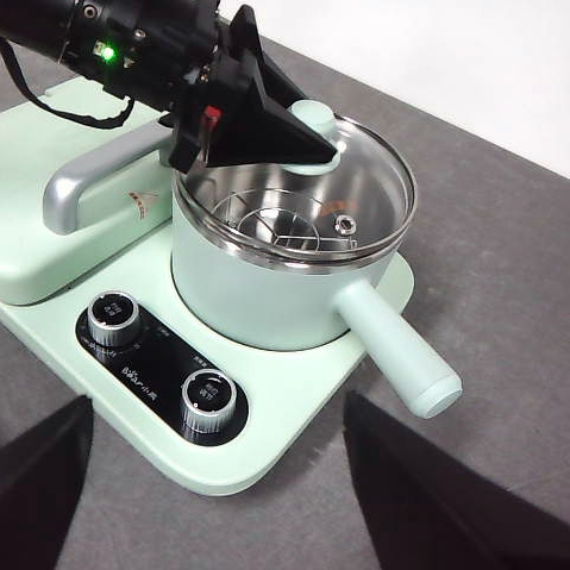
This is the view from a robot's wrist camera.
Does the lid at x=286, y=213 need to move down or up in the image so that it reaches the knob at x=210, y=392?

Down.

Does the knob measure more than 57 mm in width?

No.

